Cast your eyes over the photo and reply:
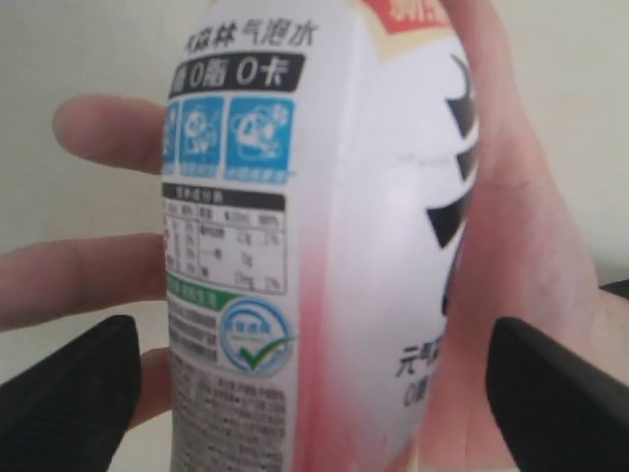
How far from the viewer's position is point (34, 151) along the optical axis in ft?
0.68

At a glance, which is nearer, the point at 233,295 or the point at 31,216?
the point at 233,295

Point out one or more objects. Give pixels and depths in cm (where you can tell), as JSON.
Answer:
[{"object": "pink bottle", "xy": [325, 246], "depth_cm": 7.5}, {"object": "palm", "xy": [521, 266]}]

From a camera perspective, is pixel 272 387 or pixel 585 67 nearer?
pixel 272 387

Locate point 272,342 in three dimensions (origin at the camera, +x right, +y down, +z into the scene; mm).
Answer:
(-7, 21, 79)

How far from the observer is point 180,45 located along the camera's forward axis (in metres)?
0.21

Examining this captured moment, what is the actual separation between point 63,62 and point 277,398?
185 mm

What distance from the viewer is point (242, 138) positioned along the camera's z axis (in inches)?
2.93

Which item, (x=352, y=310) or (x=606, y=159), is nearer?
(x=352, y=310)

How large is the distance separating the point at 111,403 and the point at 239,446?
0.04 m

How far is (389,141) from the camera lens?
0.242 ft

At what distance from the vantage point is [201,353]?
0.278 feet

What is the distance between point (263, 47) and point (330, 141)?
1.8 centimetres

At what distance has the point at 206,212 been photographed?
7.8cm

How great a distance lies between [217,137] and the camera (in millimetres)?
76

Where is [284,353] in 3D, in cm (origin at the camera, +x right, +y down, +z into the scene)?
(-0.5, 2.2, 7.9)

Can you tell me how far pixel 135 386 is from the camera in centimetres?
11.5

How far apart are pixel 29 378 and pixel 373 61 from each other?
79 millimetres
